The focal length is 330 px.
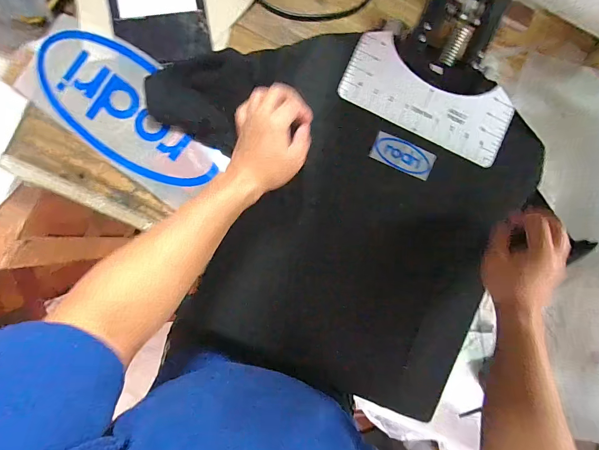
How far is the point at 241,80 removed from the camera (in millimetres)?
562

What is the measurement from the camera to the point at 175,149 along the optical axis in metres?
0.579

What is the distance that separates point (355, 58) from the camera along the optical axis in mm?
482

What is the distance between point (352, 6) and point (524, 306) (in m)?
0.588

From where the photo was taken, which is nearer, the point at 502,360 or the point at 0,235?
the point at 502,360

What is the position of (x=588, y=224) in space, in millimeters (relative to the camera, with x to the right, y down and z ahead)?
(559, -1, 633)

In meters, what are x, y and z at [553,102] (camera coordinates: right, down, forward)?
(0.494, -0.239, 0.635)

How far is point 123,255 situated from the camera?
0.320 meters

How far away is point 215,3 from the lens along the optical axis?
58.0 cm

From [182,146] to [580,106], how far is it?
2.445 feet

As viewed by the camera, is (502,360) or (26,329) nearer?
(26,329)

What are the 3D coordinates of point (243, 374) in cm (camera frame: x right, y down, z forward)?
(-7.6, 20.1, 44.0)

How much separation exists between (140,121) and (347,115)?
14.06 inches

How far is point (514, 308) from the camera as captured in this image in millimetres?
390

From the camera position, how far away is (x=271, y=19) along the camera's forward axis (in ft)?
1.987

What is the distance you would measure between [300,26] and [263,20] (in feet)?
0.226

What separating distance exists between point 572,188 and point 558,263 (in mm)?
379

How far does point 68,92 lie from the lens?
558 mm

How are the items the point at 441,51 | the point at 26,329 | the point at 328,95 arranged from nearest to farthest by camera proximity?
the point at 26,329 → the point at 328,95 → the point at 441,51

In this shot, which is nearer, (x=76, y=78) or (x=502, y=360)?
(x=502, y=360)

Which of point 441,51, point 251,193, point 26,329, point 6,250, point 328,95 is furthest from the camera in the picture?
point 6,250

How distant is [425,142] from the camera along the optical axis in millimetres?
495

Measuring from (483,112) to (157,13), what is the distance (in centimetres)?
56.9
